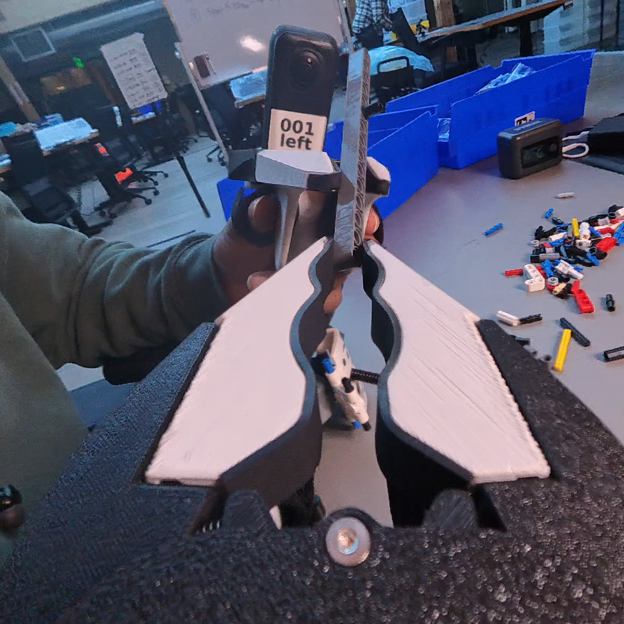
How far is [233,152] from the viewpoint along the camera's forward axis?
0.215 meters

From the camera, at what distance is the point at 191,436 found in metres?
0.073

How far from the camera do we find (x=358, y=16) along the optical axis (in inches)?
144.28

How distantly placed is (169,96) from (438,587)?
5.820 m

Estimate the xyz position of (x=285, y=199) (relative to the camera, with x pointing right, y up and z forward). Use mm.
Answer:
(-11, 52, 181)

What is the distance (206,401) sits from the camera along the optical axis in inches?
3.14

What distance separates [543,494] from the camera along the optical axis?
6.0 cm

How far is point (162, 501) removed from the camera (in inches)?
2.55

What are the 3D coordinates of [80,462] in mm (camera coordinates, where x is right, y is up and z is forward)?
(-37, -24, 72)

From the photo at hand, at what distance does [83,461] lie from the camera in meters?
0.072

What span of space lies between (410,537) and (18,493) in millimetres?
266

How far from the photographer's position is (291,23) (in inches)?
85.54

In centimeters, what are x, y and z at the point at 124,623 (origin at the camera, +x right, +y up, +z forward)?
(-2.0, -3.4, 5.0)

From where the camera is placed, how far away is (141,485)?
68mm
